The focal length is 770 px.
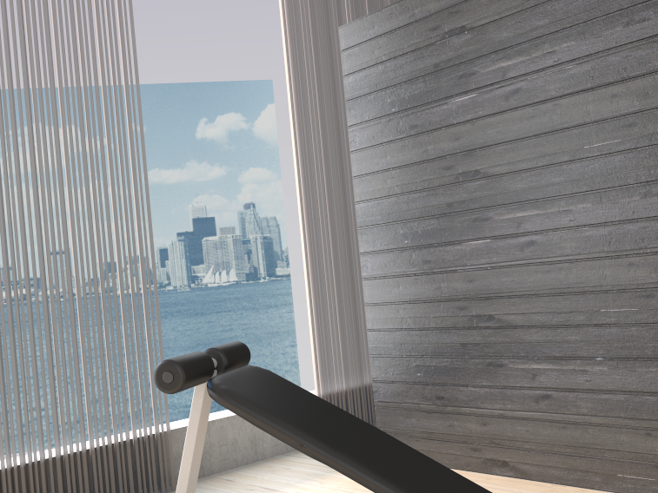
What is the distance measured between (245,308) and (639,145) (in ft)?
100

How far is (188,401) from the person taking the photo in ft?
105

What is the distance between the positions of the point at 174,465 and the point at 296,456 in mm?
673

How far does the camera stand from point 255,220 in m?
33.2

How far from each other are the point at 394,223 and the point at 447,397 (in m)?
0.84

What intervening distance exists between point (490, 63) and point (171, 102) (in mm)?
30816

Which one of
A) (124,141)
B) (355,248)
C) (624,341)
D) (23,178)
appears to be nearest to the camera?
(624,341)

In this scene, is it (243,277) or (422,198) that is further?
(243,277)

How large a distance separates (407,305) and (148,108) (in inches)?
1202

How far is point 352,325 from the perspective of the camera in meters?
4.37

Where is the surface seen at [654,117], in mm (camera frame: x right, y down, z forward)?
(1144, -453, 2753)

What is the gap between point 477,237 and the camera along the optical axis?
331cm

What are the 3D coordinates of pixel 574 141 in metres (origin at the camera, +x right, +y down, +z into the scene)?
(0.94, -0.40, 2.97)

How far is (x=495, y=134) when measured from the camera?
10.6 ft

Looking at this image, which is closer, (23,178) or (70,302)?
(70,302)

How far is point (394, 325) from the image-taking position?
3.66 meters

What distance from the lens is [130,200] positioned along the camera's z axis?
137 inches

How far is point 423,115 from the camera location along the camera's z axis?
3.49 m

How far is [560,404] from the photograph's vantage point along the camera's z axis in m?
3.05

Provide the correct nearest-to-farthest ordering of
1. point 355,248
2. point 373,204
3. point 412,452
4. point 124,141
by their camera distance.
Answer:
point 412,452 < point 124,141 < point 373,204 < point 355,248

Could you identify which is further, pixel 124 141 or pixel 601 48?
pixel 124 141

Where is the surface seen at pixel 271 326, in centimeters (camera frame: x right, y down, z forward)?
(-247, 347, 3307)

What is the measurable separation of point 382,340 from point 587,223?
1.19 meters
